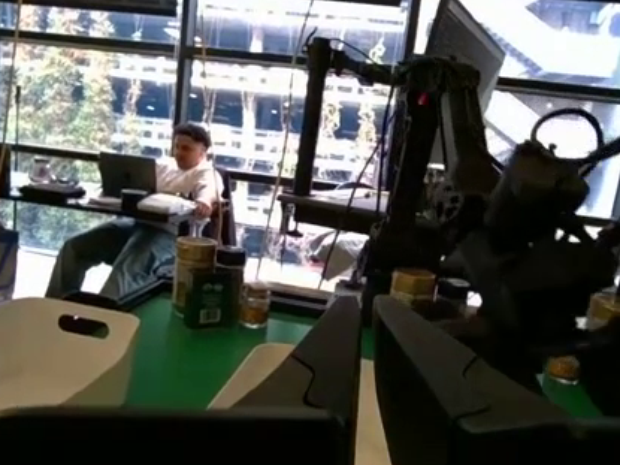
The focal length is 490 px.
What distance separates the surface at x=587, y=81 from the camera? (in centimeters)

296 centimetres

How far is the surface at x=529, y=84 from me, looking through this camera? (in centimeters)

300 centimetres

Is the surface at x=466, y=129 less than 100 centimetres away from where the picture was taken? (yes/no)

yes

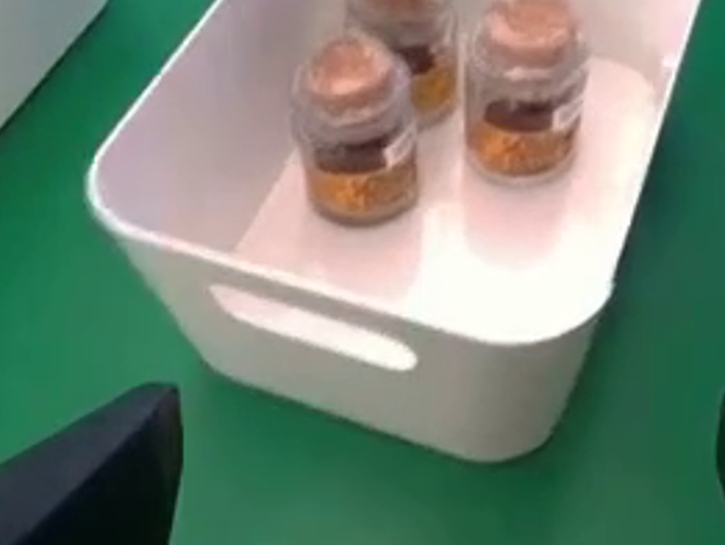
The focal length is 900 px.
What distance separates the surface at x=398, y=379 from the camera? (in centimeters)

24 centimetres

How far is the surface at x=34, y=468 from me, looking through this camera? (in centimeters)

8 centimetres

Is the surface at x=370, y=31 less than 20 centimetres away from where the picture was taken? (yes/no)

no

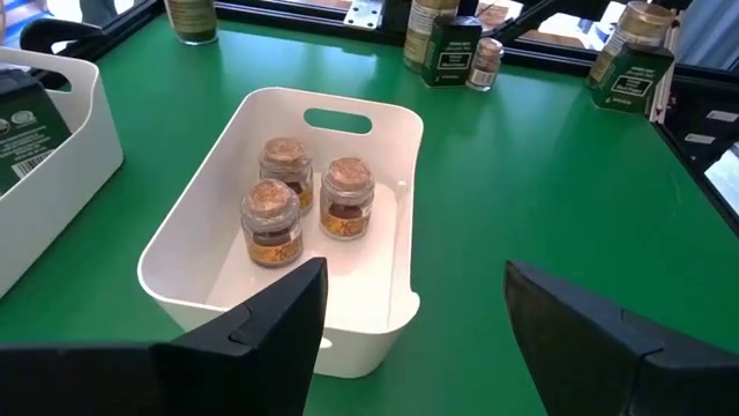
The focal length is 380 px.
What distance separates the surface at x=177, y=26 from the camera? (in centimeters)

49 centimetres

How far is the surface at x=509, y=109 from me, looking through this camera? (in centimeters)

49 centimetres

Is the surface at x=684, y=379 less than 3 centimetres away from where the picture was taken? (yes/no)

no

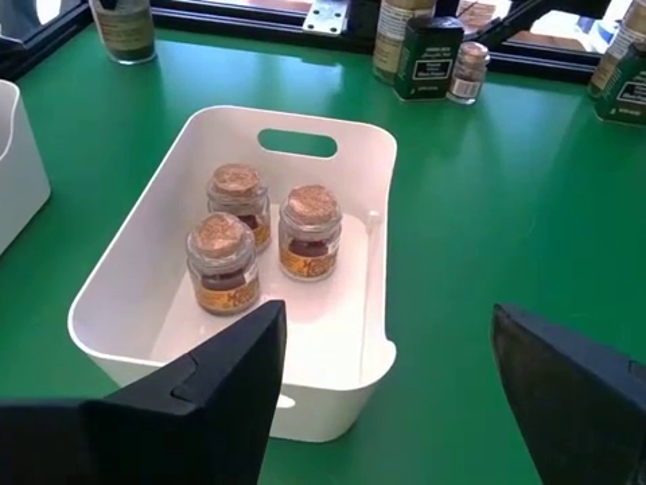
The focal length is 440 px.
What distance separates the surface at x=284, y=163 from the camera? (in centimeters)

33 centimetres

How far is the surface at x=591, y=107 from me, looking through this camera? (in centimeters)

53 centimetres

Is the surface at x=425, y=99 less than 100 centimetres away from where the picture was taken? (yes/no)

yes

